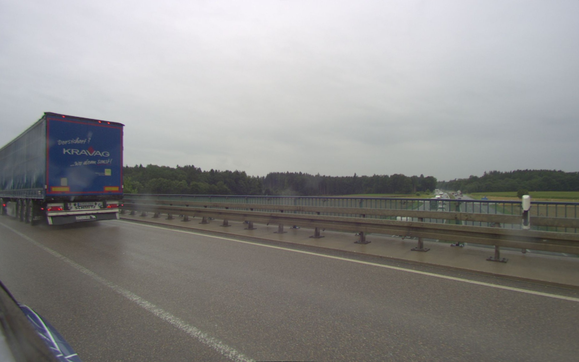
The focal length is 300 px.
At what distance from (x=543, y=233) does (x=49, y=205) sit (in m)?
14.1

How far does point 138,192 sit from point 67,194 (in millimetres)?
2241

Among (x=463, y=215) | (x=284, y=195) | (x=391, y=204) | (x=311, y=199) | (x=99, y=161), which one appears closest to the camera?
(x=463, y=215)

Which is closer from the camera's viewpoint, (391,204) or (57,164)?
(391,204)

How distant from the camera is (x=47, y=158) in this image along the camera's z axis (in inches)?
399

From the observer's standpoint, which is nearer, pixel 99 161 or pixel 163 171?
pixel 99 161

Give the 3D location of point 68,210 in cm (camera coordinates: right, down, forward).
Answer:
(-715, 98, 991)

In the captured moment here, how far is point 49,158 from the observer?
9.92 m

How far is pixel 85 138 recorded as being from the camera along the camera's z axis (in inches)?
399

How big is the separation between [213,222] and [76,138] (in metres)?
5.42

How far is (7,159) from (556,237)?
2239 centimetres

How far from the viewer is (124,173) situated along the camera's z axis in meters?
11.2

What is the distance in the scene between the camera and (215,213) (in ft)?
34.9

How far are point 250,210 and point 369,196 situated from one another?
4632 mm

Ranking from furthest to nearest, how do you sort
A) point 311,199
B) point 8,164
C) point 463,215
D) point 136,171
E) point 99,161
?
point 8,164, point 136,171, point 99,161, point 311,199, point 463,215

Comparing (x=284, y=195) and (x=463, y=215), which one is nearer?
(x=463, y=215)

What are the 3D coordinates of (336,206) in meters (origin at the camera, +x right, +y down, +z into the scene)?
(1.30, 0.65, 7.63)

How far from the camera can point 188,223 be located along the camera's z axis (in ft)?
38.4

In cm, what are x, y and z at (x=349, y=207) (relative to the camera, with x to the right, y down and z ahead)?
(179, 73, 829)

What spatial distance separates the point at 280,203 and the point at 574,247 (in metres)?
7.08

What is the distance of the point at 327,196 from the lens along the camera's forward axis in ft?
29.1

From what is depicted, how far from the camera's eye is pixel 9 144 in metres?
15.8

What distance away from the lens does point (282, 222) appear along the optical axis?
8528 millimetres
